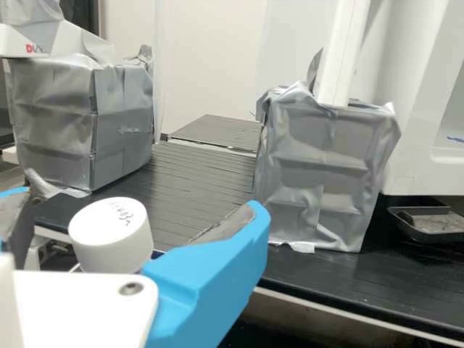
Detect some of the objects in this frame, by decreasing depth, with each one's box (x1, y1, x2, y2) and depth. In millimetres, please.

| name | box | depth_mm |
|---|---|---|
| silver tape-covered box | [5, 54, 153, 191] | 273 |
| black plastic tray | [387, 206, 464, 244] | 264 |
| silver tape-covered box | [254, 82, 400, 252] | 232 |

